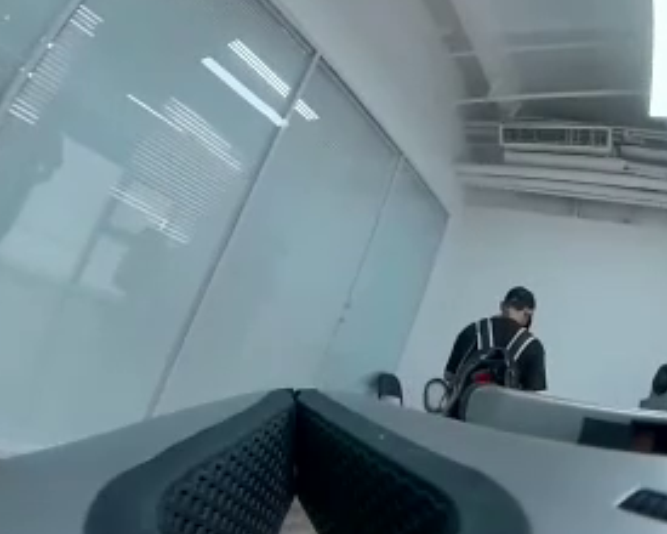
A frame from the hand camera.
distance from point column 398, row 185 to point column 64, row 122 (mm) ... 2122
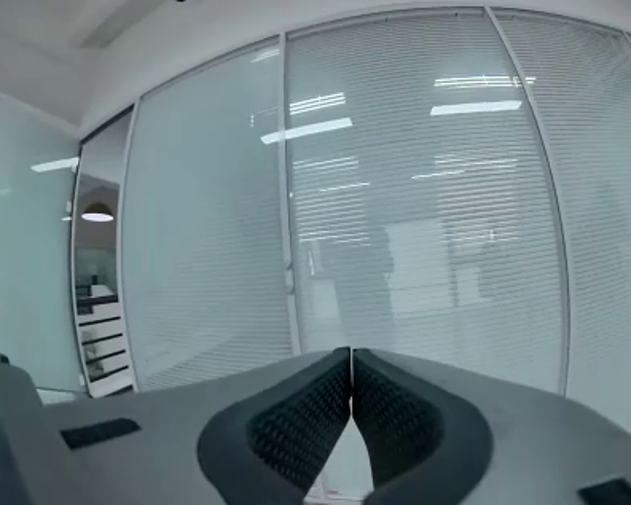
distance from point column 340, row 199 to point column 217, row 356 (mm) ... 839
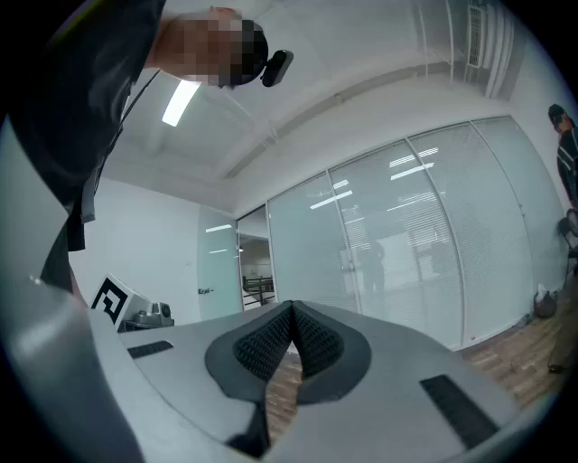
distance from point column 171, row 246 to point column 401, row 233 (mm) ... 2693
